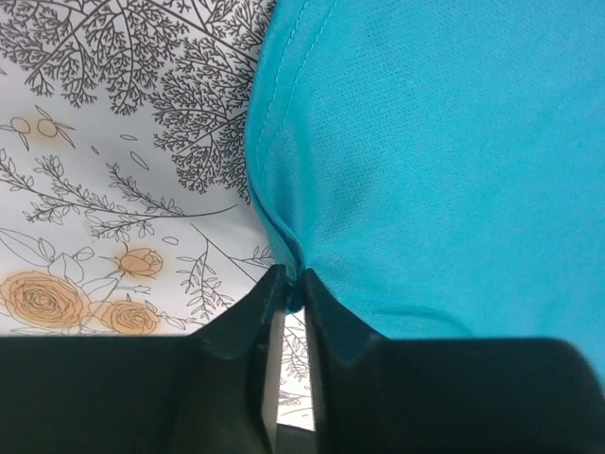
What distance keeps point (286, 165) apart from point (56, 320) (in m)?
0.146

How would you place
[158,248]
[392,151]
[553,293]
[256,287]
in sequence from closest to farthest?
[256,287]
[392,151]
[158,248]
[553,293]

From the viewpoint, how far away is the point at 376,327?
0.199m

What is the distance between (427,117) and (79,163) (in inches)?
5.28

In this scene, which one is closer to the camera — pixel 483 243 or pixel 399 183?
pixel 399 183

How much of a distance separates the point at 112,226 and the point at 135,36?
7.8 cm

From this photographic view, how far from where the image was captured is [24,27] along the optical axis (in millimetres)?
116

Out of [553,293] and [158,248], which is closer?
[158,248]

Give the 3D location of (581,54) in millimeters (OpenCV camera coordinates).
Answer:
(101, -62, 129)

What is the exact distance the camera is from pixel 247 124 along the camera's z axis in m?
0.134

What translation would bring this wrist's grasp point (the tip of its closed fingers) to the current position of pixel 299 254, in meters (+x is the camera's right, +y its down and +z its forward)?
(0.003, -0.008, 0.005)

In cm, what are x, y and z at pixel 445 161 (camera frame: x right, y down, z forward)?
(6.1, -2.8, 15.0)

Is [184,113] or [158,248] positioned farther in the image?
[158,248]

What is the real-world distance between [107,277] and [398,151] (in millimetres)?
143

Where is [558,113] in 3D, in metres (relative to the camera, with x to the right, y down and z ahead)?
(0.101, -0.045, 0.141)

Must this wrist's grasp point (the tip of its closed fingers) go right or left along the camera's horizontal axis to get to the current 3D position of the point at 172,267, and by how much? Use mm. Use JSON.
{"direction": "left", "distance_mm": 56}

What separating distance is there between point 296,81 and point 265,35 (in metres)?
0.018

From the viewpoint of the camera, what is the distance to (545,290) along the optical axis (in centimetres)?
19.6

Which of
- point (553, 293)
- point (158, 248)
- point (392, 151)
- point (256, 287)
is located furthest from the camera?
point (553, 293)

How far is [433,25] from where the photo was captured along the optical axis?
121mm

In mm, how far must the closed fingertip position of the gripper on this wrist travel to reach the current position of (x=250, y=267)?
34

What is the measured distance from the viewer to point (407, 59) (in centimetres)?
12.6

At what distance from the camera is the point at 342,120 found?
138mm

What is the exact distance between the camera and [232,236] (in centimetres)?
16.7

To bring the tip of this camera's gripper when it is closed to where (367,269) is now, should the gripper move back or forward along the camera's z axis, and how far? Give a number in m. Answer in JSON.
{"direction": "forward", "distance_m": 0.025}

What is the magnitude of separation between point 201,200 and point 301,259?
0.159 ft

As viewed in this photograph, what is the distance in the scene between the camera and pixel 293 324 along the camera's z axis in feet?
0.664
